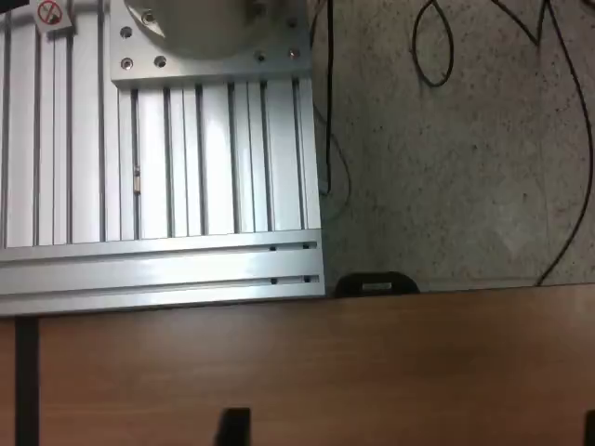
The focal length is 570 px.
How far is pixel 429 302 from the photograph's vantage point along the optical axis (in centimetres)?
55.3

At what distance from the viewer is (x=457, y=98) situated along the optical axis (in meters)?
1.229

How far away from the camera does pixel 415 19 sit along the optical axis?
1252 millimetres

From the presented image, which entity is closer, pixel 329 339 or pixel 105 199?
pixel 105 199

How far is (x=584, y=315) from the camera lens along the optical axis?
545 mm

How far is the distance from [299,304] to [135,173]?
198mm

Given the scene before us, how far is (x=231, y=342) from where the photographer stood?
1.813 feet

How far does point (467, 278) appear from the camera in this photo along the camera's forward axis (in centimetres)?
117.9

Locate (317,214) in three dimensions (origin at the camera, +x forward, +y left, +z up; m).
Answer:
(0.499, -0.018, 0.009)

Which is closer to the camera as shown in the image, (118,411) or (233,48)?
(233,48)

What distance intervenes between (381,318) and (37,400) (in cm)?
33.9

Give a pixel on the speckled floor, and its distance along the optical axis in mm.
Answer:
(464, 167), 1208 mm

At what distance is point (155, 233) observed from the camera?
0.502 meters

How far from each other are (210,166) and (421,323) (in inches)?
9.86

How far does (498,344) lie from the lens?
21.46 inches

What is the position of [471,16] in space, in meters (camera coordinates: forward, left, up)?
(1.248, -0.381, 0.454)

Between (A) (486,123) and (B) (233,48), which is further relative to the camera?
(A) (486,123)

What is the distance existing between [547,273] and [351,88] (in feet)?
1.844
